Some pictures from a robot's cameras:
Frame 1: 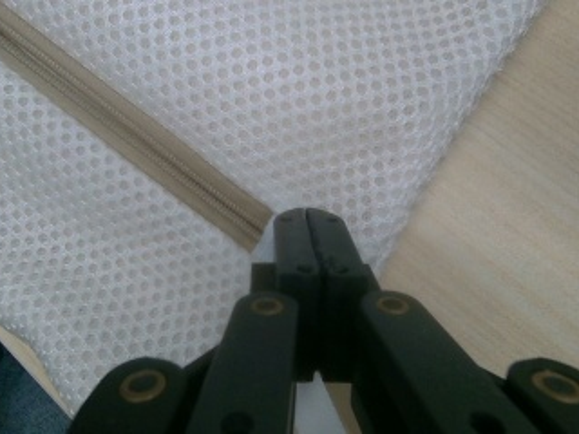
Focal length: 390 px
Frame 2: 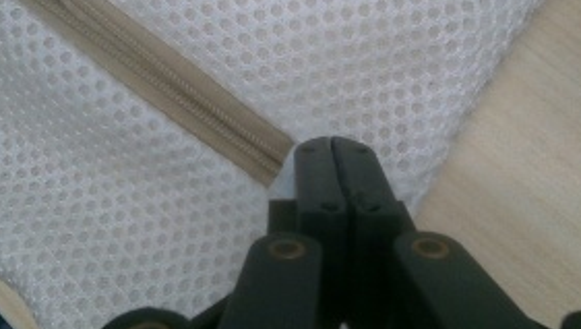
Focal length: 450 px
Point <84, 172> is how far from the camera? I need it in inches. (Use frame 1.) 4.4
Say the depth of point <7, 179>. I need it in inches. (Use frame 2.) 4.5
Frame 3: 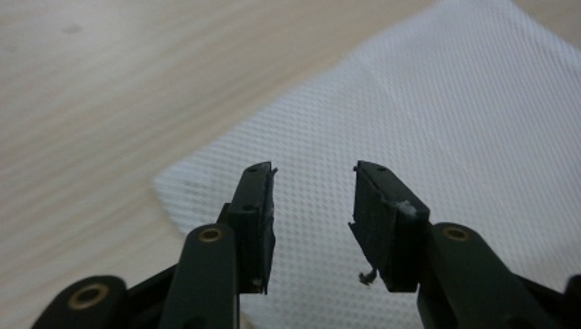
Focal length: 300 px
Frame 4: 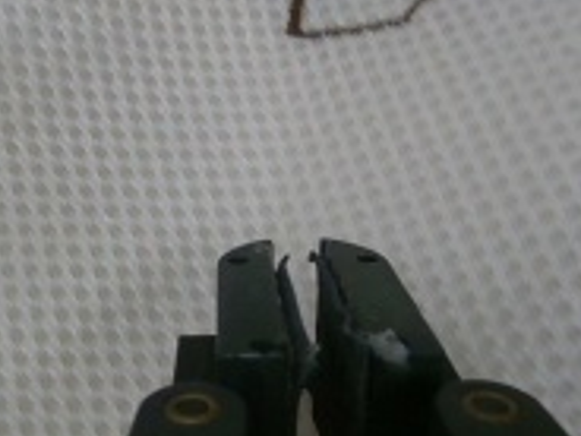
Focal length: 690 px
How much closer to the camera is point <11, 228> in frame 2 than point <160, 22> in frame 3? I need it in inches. 4.2
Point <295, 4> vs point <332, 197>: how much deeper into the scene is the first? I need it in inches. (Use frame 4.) 1.0
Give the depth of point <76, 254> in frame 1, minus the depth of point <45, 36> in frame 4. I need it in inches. -2.2
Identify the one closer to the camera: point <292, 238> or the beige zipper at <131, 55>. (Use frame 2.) point <292, 238>
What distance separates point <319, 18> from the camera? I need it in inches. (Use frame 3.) 9.2
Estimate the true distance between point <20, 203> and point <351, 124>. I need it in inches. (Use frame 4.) 2.9
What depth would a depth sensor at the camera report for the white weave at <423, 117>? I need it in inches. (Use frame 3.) 8.2
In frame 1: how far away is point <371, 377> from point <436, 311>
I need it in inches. 2.2
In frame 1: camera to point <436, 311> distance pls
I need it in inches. 4.4
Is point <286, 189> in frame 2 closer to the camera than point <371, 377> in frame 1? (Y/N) N
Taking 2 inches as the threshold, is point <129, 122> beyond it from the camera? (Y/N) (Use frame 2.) Y
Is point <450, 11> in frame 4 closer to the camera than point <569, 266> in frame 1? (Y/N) N
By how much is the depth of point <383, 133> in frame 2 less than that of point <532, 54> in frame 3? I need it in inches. 5.1
